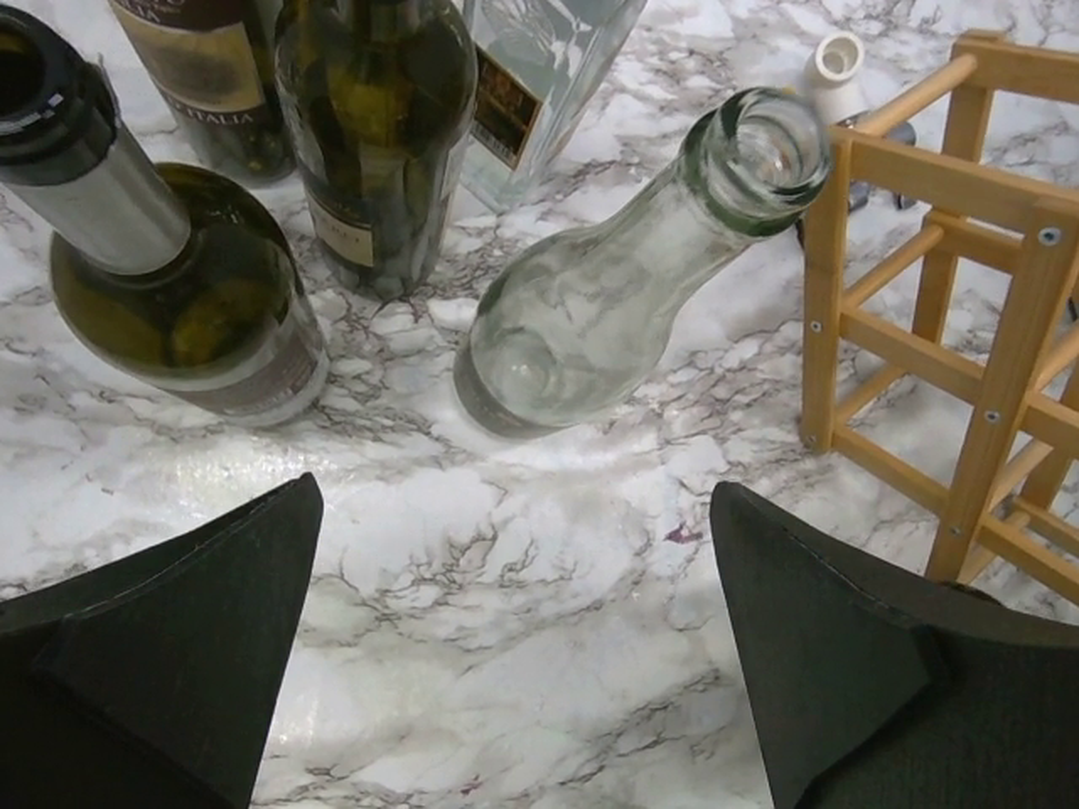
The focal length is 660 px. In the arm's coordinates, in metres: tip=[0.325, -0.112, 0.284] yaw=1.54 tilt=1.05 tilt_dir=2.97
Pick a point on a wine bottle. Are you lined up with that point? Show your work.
Wine bottle: pixel (177, 285)
Spot straight below the gripper: (426, 512)
Gap right in the picture ≈ -0.090 m
Gap up in the picture ≈ 0.062 m
Picture right, in the arm's axes = (cos(yaw), sin(yaw)) = (cos(1.54), sin(1.54)) = (0.031, 1.000)
Picture up, in the arm's axes = (-sin(yaw), cos(yaw)) = (-1.000, 0.031)
Move = gap right · picture right + gap up · picture up = -0.090 · (0.031, 1.000) + 0.062 · (-1.000, 0.031) = (-0.065, -0.088) m
Goal = tip + move = (0.325, -0.112) + (-0.065, -0.088) = (0.260, -0.200) m
Distance to move = √((-0.065)² + (-0.088)²) = 0.109 m
Lined up (within 0.02 m)? 0.109 ≥ 0.02, so no
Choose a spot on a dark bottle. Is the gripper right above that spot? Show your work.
Dark bottle: pixel (204, 51)
Spot straight below the gripper: (426, 512)
Gap right in the picture ≈ -0.110 m
Gap up in the picture ≈ 0.193 m
Picture right, in the arm's axes = (cos(yaw), sin(yaw)) = (cos(1.54), sin(1.54)) = (0.031, 1.000)
Picture up, in the arm's axes = (-sin(yaw), cos(yaw)) = (-1.000, 0.031)
Move = gap right · picture right + gap up · picture up = -0.110 · (0.031, 1.000) + 0.193 · (-1.000, 0.031) = (-0.196, -0.104) m
Goal = tip + move = (0.325, -0.112) + (-0.196, -0.104) = (0.129, -0.216) m
Distance to move = √((-0.196)² + (-0.104)²) = 0.222 m
Lined up (within 0.02 m)? 0.222 ≥ 0.02, so no
